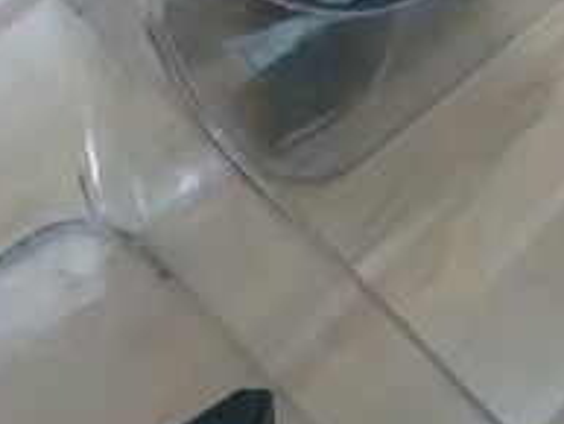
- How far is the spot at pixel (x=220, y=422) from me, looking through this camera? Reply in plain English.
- The spot at pixel (x=220, y=422) has a depth from the camera of 9.6 centimetres.
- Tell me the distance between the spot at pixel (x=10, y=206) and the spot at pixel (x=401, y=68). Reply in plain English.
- Taking depth into account, the spot at pixel (x=10, y=206) and the spot at pixel (x=401, y=68) are 14.3 centimetres apart.
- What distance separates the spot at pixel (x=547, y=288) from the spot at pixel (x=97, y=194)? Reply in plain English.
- The vector from the spot at pixel (x=547, y=288) to the spot at pixel (x=97, y=194) has a length of 15.2 centimetres.
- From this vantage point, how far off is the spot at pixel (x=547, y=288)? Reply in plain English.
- The spot at pixel (x=547, y=288) is at a depth of 31.3 centimetres.
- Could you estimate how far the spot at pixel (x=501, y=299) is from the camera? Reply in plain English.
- The spot at pixel (x=501, y=299) sits 31.0 centimetres from the camera.
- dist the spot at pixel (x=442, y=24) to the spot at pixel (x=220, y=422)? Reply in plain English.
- Taking depth into account, the spot at pixel (x=442, y=24) and the spot at pixel (x=220, y=422) are 28.5 centimetres apart.
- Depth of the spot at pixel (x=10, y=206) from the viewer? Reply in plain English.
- The picture puts the spot at pixel (x=10, y=206) at a depth of 31.4 centimetres.
